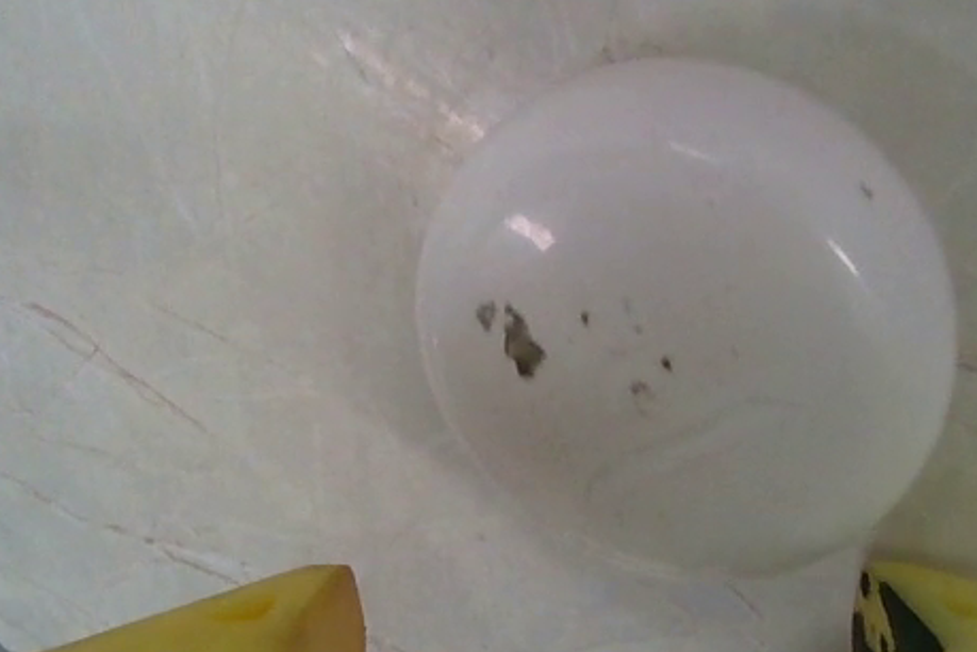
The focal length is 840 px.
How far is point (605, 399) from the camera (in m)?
0.071
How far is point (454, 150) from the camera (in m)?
0.091
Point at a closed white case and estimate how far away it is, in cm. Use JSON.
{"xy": [688, 316], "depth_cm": 6.6}
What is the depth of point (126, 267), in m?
0.115
